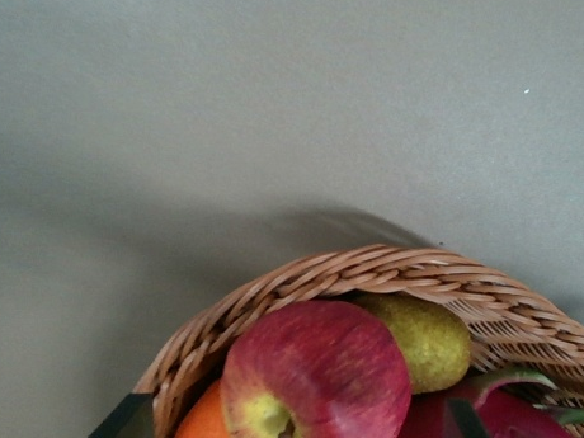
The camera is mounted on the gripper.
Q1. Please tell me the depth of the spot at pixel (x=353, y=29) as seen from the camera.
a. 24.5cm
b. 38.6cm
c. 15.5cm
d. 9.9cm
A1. a

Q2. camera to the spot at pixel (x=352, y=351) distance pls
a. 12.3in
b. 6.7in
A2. b

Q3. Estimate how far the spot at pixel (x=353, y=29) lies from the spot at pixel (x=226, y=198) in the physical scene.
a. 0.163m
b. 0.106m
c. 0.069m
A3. b

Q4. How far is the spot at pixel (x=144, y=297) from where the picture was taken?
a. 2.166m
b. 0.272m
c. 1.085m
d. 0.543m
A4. b

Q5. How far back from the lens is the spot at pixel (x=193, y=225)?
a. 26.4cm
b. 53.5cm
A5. a

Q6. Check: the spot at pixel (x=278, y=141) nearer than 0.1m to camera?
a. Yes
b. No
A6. b

